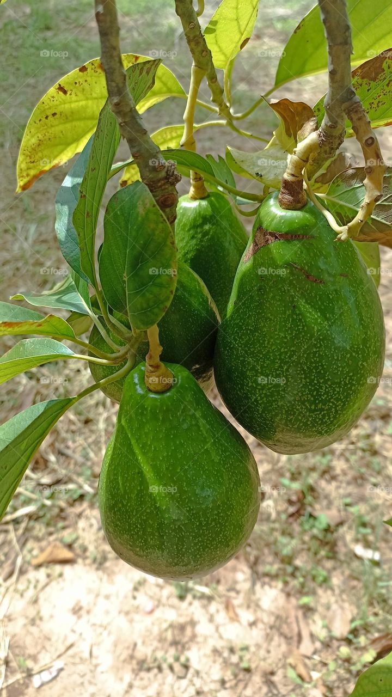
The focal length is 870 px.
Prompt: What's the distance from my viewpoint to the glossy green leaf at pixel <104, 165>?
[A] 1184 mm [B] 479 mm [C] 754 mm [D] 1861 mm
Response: [B]

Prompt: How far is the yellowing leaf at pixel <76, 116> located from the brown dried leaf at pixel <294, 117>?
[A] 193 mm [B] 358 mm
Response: [A]

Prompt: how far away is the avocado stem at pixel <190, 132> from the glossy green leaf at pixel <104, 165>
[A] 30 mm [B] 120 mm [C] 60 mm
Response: [B]

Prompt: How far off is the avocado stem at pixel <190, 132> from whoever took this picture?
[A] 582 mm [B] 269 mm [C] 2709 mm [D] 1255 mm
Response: [A]

